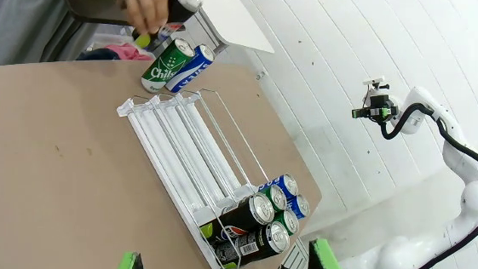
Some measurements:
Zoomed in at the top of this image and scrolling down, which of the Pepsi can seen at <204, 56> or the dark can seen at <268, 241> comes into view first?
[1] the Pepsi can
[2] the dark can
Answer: [1]
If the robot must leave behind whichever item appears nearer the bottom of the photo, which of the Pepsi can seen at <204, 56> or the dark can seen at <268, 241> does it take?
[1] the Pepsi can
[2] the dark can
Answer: [1]
